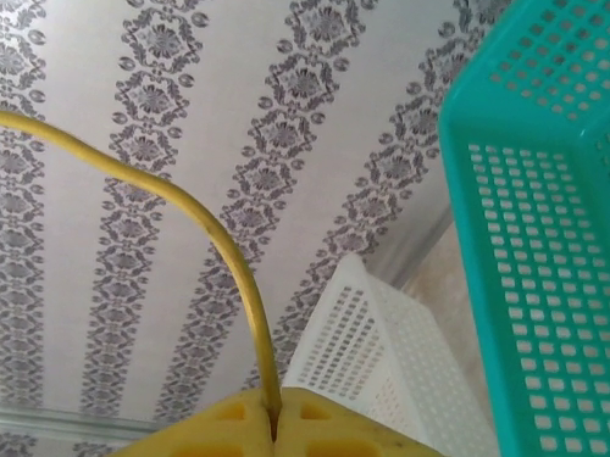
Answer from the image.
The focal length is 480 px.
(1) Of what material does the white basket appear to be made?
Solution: Rigid plastic
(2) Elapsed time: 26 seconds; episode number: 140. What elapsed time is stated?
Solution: The stated elapsed time is 26 seconds.
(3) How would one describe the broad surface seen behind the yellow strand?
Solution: White with ornate grey bands
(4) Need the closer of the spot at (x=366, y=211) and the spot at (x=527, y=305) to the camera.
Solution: the spot at (x=527, y=305)
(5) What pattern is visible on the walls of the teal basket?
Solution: The walls bear a regular grid of small, roughly square holes.
